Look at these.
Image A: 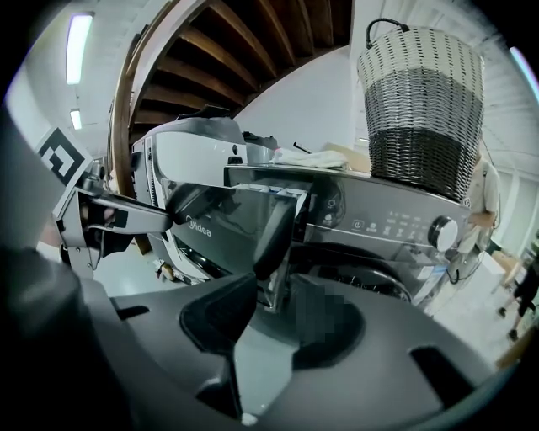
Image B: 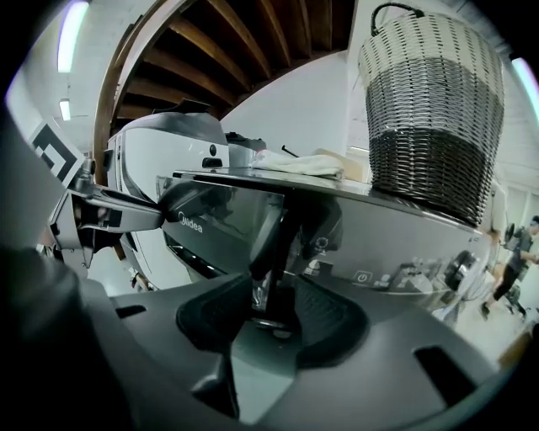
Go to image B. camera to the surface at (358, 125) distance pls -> 279.0 centimetres
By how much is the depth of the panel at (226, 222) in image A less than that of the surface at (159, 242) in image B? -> 27.6 centimetres
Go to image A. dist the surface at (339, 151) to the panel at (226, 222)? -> 159.1 centimetres
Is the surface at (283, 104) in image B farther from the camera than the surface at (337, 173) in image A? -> Yes
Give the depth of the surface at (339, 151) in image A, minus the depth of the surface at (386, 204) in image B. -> 118.9 centimetres
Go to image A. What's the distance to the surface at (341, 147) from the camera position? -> 127.6 centimetres
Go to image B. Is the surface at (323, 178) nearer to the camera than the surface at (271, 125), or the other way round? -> The surface at (323, 178)
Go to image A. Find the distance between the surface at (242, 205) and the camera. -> 10.0 centimetres
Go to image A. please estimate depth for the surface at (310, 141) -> 139.3 centimetres
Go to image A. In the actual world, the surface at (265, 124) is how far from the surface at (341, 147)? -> 98.2 centimetres
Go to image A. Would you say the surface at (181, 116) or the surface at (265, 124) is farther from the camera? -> The surface at (265, 124)
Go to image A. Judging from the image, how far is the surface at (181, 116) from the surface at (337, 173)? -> 74.5 centimetres
